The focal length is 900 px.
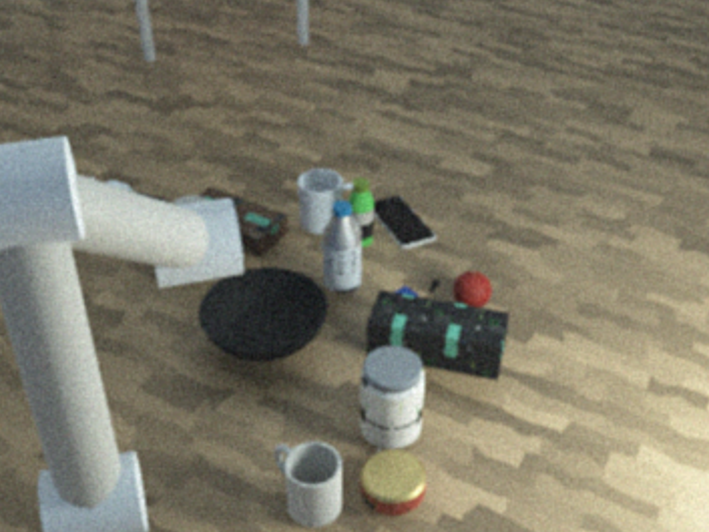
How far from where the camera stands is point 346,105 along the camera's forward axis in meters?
2.000

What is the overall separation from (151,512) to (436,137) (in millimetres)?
1032

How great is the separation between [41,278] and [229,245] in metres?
0.263

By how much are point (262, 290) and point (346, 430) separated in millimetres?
304

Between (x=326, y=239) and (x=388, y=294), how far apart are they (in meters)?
0.133

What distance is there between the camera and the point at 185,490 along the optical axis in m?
1.188

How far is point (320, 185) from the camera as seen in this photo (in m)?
1.652

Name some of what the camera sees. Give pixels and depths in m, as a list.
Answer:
- mug (312, 468): 1.175 m
- can (392, 482): 1.153 m
- box (440, 332): 1.321 m
- bottle (342, 253): 1.424 m

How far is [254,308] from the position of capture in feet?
4.761

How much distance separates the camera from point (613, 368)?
4.460ft

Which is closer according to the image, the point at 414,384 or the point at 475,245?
the point at 414,384

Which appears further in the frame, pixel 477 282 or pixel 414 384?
pixel 477 282

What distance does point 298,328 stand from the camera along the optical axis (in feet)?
4.663

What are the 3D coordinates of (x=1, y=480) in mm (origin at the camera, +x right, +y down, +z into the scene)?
(-464, 282, 1202)

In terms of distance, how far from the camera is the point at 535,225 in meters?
1.645

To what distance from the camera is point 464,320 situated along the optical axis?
4.402 feet

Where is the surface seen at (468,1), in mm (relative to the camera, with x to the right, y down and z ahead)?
(319, -736, 2469)
